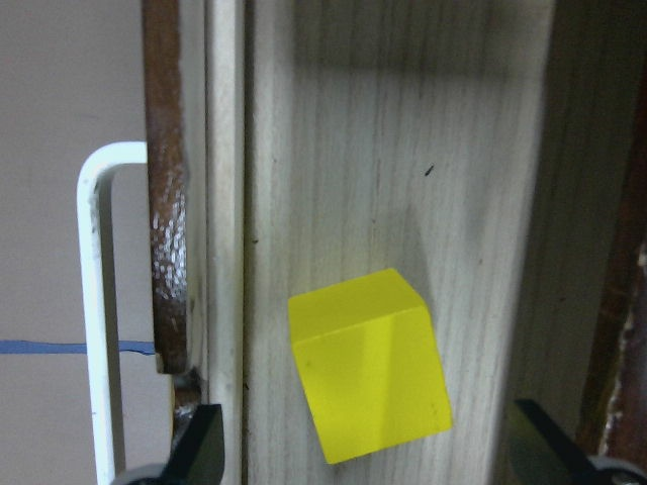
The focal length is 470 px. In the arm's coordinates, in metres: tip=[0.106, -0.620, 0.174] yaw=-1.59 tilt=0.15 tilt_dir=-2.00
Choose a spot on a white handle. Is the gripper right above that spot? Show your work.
White handle: at (102, 164)
Where the gripper would land: (359, 404)
Gap right in the picture ≈ -0.084 m
Gap up in the picture ≈ 0.085 m
Picture right, in the arm's axes = (cos(yaw), sin(yaw)) = (cos(-1.59), sin(-1.59)) = (-0.019, -1.000)
Picture up, in the arm's axes = (-sin(yaw), cos(yaw)) = (1.000, -0.019)
Move = gap right · picture right + gap up · picture up = -0.084 · (-0.019, -1.000) + 0.085 · (1.000, -0.019) = (0.087, 0.082) m
Target = tip + move = (0.106, -0.620) + (0.087, 0.082) = (0.193, -0.538) m
Length of the move = √(0.087² + 0.082²) = 0.120 m
Lined up (within 0.02 m)? 0.120 ≥ 0.02, so no
